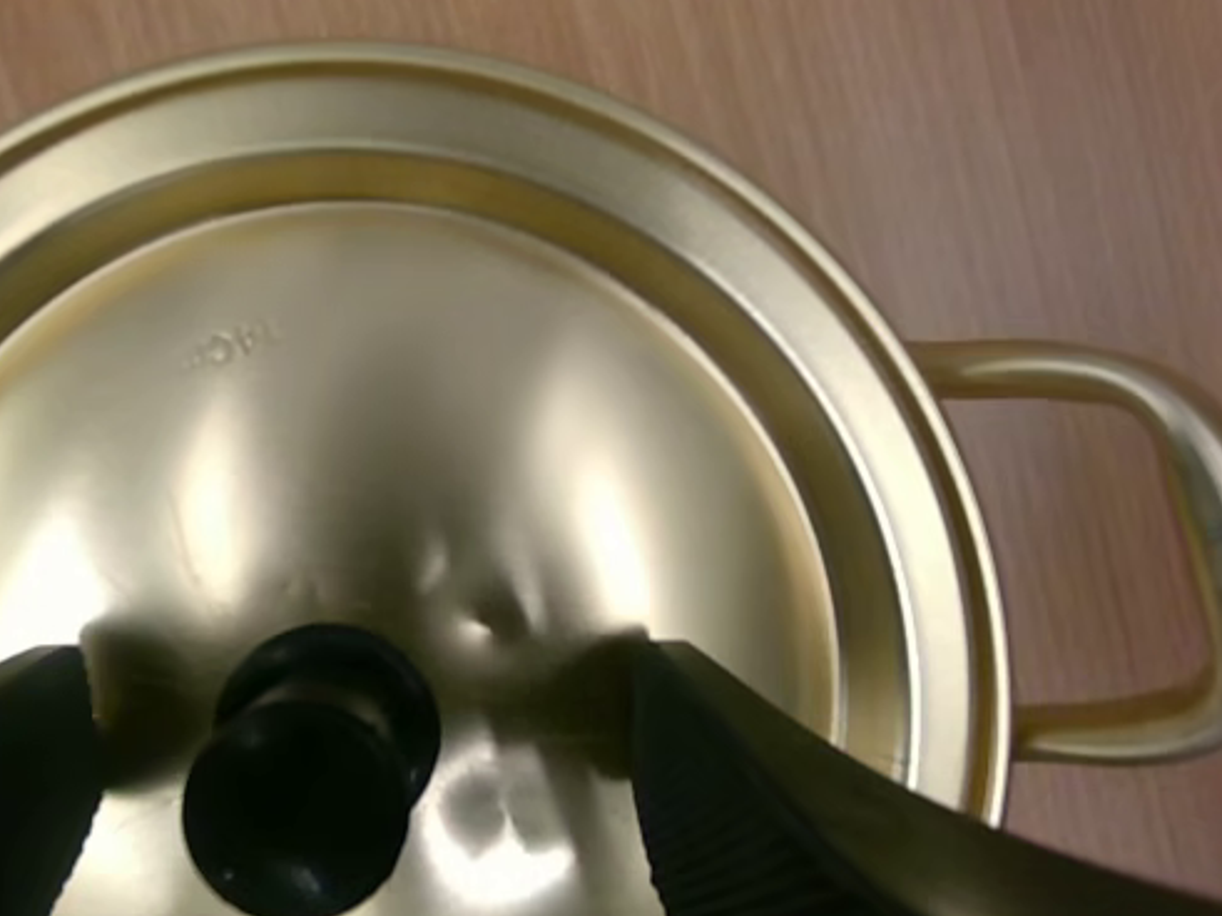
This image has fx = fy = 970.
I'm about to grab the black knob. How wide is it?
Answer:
Roughly 2.2 centimeters
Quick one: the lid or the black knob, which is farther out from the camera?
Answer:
The lid
